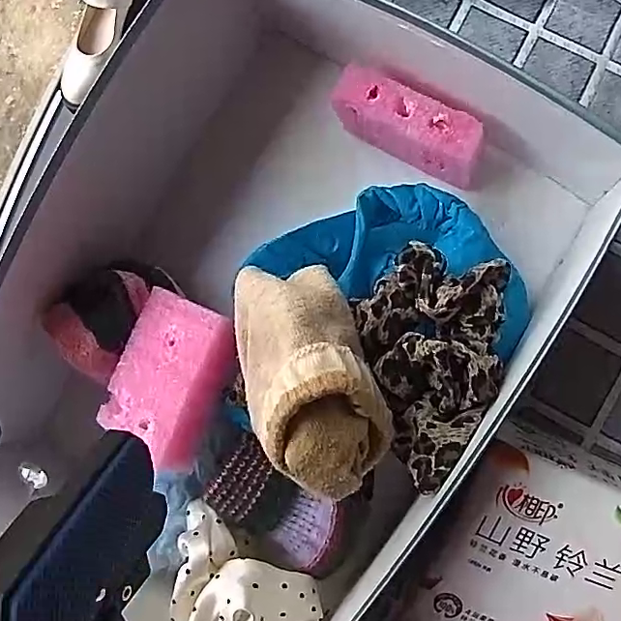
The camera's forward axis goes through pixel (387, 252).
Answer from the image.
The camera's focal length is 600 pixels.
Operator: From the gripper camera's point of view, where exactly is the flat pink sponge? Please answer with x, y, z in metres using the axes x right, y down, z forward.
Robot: [-0.094, 0.044, 0.230]
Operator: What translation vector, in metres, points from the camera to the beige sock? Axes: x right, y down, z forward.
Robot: [-0.027, 0.035, 0.181]
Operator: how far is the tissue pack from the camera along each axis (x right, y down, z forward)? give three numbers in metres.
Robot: [0.069, 0.127, 0.202]
